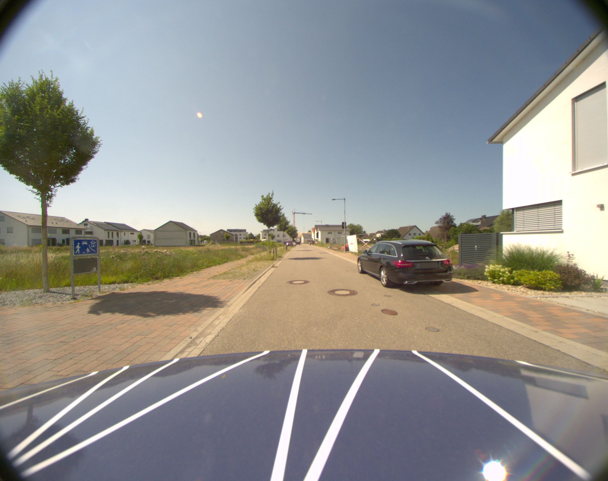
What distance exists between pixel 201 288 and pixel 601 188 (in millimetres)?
12238

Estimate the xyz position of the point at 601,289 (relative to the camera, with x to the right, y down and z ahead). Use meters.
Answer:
(8.10, 1.28, 5.84)

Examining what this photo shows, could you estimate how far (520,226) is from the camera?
8131mm

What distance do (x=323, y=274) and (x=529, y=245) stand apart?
7.81 meters

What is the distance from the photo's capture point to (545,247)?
719 centimetres

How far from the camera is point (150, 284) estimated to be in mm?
7771

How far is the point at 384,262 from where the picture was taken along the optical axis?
21.7 ft

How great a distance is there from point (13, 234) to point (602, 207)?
3647 inches

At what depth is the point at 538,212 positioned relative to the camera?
7507mm

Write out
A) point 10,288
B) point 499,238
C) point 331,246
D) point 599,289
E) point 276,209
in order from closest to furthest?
1. point 599,289
2. point 10,288
3. point 499,238
4. point 276,209
5. point 331,246

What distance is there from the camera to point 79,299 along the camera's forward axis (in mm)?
5833

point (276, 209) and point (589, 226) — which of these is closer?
point (589, 226)

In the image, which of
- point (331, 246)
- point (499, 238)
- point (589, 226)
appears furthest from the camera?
point (331, 246)

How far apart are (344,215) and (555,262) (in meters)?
19.4

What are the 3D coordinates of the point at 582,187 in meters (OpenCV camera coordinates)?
(8.07, -1.62, 6.21)

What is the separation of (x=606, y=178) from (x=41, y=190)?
15.2m

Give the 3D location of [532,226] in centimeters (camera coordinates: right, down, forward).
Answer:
(822, -57, 773)

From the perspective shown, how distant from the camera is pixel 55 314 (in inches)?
189

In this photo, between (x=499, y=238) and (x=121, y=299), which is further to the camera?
(x=499, y=238)

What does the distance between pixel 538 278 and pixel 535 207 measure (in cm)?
317

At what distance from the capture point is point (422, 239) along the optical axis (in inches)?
2353

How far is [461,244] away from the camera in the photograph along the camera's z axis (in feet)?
35.8

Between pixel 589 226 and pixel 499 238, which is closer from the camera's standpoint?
pixel 589 226
